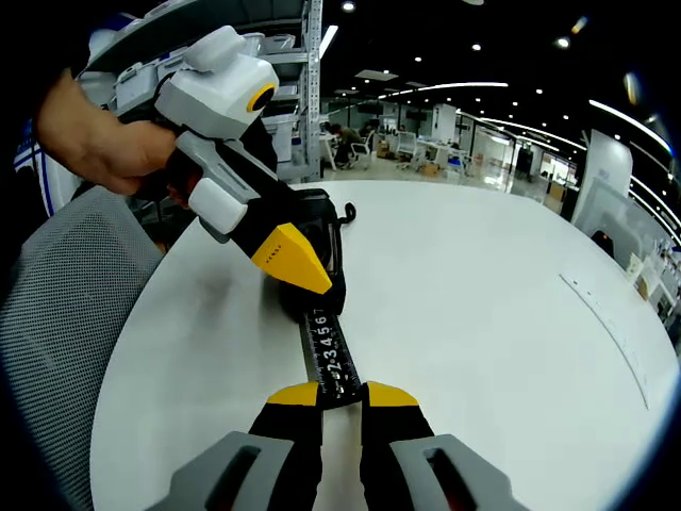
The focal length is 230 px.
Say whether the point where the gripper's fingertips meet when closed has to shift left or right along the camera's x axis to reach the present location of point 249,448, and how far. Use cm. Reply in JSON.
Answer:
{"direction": "left", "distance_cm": 3.3}

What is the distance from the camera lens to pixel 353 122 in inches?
185.30

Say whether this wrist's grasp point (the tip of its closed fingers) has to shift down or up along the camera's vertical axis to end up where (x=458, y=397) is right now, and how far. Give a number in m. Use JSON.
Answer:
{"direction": "down", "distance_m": 0.020}

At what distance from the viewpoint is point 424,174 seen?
3.708 m

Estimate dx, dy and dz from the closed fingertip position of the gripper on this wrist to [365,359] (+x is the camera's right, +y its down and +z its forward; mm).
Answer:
(11, -3, 18)

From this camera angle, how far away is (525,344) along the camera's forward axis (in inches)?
5.67

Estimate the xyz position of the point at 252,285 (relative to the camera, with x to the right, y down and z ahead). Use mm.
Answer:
(-87, 14, 203)

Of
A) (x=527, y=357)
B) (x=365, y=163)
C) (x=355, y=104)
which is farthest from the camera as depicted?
(x=355, y=104)

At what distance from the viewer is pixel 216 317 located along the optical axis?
0.543 feet

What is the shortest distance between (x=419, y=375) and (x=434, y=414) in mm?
30

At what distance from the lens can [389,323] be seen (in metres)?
0.169

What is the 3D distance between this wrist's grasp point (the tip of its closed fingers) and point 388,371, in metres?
0.028

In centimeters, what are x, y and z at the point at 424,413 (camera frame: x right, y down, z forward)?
(4.8, 8.5, 11.0)

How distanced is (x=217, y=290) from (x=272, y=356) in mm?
100

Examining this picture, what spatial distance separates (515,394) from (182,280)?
1.079ft

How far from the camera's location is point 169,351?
0.130 m

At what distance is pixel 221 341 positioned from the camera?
0.482 ft

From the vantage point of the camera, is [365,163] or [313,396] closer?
[313,396]

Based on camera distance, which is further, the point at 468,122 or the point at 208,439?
the point at 468,122

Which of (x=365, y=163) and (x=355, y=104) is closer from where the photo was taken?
(x=365, y=163)

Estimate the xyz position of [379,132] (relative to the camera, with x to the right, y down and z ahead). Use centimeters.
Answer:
(84.6, -330.4, 458.6)

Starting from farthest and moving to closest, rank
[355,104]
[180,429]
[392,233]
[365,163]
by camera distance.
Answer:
[355,104] → [365,163] → [392,233] → [180,429]

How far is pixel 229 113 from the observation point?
9.9 cm

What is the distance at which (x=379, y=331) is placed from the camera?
163 mm

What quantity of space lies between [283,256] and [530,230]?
1.691 feet

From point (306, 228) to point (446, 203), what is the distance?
0.382m

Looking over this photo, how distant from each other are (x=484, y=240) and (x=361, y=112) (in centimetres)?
586.3
